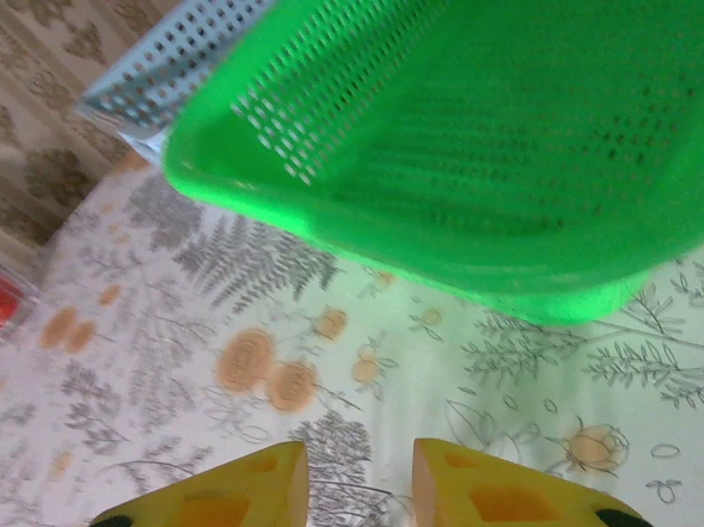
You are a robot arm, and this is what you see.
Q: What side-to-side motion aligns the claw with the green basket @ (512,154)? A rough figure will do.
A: Around 9 centimeters to the right.
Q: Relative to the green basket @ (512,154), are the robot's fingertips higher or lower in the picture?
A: In the picture, the robot's fingertips appear lower than the green basket @ (512,154).
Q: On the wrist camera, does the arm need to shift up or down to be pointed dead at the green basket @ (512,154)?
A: Move the hand up.
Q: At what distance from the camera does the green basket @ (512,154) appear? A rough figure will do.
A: The depth is 26 centimeters.
